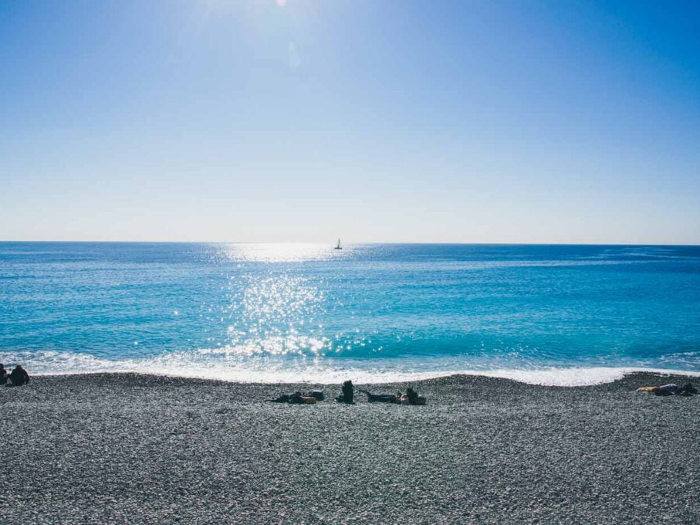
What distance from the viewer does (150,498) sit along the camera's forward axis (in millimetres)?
9236

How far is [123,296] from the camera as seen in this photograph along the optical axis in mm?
49776

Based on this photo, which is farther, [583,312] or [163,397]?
[583,312]

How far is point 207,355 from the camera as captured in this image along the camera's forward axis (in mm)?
26960

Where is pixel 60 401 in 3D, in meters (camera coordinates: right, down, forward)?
(-11.60, 5.61, 16.13)

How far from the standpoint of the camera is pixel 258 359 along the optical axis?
26.6 m

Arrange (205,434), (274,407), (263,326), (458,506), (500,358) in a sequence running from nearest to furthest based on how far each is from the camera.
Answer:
(458,506)
(205,434)
(274,407)
(500,358)
(263,326)

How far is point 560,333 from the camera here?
32826mm

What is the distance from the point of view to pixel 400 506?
9.14 meters

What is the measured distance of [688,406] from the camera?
15800mm

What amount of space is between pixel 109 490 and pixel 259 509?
3.69 metres

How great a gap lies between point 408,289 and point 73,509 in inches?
2079

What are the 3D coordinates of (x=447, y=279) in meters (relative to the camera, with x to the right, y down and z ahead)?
(18.13, 3.20, 75.56)

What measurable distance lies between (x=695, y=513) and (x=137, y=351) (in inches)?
1116

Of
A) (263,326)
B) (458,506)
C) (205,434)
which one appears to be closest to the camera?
(458,506)

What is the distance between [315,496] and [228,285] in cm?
6357

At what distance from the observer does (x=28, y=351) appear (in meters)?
26.7

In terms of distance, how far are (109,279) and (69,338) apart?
147 ft

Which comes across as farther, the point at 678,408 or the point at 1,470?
the point at 678,408

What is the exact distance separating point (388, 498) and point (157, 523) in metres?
5.02

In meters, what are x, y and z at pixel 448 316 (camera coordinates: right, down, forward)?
(9.52, 5.22, 39.06)

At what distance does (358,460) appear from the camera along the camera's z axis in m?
11.0
